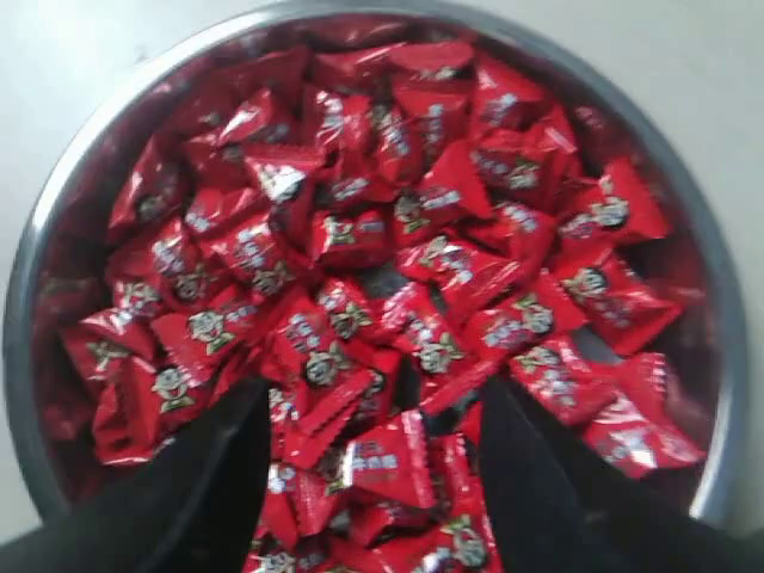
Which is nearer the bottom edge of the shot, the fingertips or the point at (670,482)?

The point at (670,482)

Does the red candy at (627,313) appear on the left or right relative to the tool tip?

Right

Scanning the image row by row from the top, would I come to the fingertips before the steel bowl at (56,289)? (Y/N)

N

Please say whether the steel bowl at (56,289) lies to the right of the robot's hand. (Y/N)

N

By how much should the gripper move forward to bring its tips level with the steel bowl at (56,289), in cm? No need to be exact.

8 cm

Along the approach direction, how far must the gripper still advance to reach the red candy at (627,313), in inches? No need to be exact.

3 in

